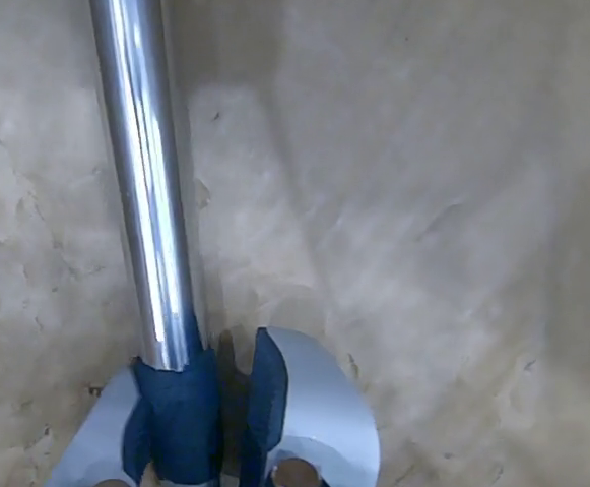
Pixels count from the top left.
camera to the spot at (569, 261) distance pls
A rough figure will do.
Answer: 159 millimetres
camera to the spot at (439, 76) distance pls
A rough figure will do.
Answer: 144 millimetres
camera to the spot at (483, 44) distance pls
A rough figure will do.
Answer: 143 millimetres
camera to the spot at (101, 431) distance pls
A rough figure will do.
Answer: 98 millimetres
